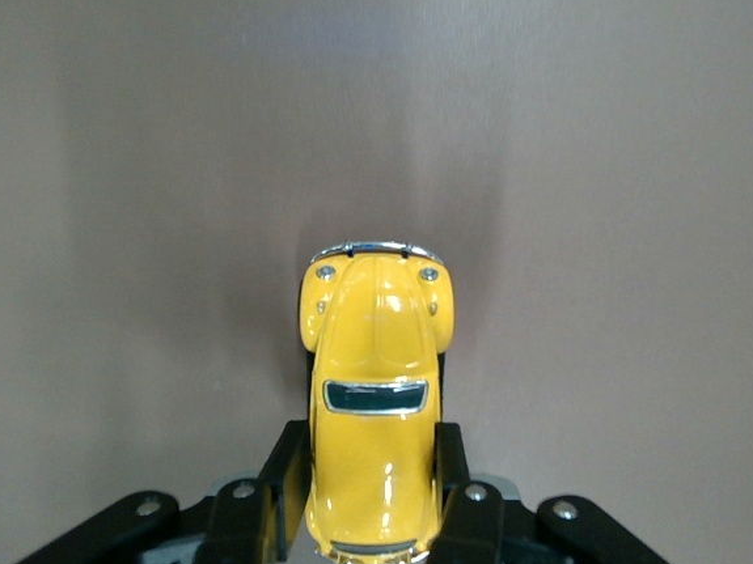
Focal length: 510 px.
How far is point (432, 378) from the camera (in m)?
0.14
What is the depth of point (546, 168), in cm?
17.0
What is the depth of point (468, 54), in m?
0.16
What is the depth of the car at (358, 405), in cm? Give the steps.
Real size ≈ 3.8 cm
Edge pixels: (309, 405), (440, 405)
Apparent size = 440 − 309 = 131 px
Depth = focal length × real size / apparent size = 510 × 3.8 / 131 = 14.8 cm
